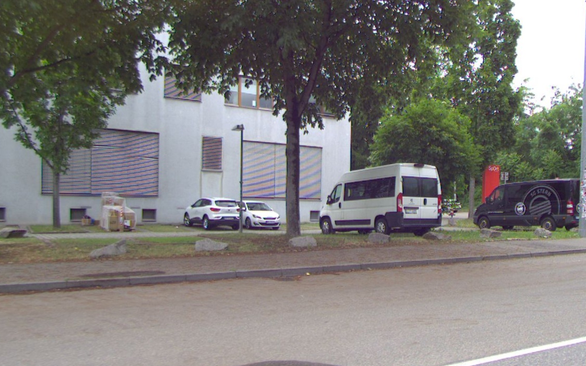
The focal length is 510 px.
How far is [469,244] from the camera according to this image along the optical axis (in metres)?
14.6

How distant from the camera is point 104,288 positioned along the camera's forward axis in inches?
319

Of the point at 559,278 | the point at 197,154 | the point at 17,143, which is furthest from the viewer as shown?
the point at 197,154

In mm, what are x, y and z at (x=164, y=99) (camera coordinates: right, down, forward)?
(-7133, -4479, 29516)

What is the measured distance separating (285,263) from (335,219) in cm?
939

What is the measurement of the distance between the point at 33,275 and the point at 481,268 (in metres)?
8.70

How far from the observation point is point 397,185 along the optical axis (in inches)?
671

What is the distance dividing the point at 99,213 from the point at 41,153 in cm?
346

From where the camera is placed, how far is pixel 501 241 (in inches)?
609

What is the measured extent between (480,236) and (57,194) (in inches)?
815

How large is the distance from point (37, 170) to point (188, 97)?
878cm

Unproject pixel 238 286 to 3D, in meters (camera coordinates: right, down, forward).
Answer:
(-0.88, 1.64, 8.46)

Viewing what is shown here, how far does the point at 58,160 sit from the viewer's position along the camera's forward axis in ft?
76.1

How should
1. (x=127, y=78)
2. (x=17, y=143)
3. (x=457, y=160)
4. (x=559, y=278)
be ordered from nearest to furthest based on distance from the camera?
(x=559, y=278), (x=127, y=78), (x=457, y=160), (x=17, y=143)

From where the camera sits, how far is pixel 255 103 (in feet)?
106

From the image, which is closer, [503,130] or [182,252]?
[182,252]

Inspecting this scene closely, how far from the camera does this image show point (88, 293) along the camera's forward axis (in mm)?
7626

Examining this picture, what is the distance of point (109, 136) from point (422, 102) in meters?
16.7

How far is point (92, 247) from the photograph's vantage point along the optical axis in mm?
11404

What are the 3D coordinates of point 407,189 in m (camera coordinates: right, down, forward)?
(3.85, 0.21, 17.15)

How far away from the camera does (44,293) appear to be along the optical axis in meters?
7.59

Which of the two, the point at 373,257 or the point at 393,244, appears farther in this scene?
the point at 393,244

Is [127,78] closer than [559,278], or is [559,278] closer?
[559,278]
